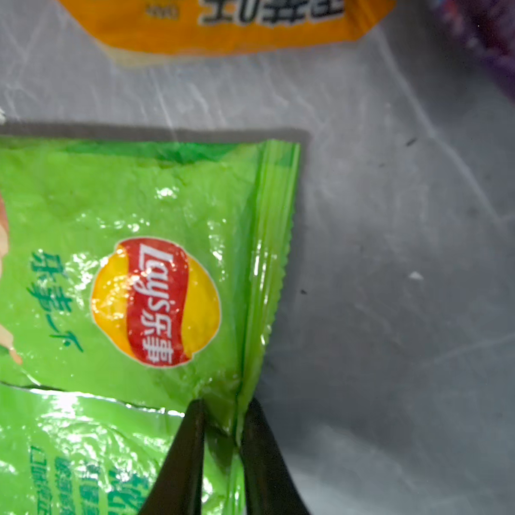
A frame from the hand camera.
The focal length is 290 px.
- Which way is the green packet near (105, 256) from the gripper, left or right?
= left
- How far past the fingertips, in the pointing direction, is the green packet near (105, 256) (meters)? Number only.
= 0.014
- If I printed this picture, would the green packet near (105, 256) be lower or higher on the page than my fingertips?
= higher
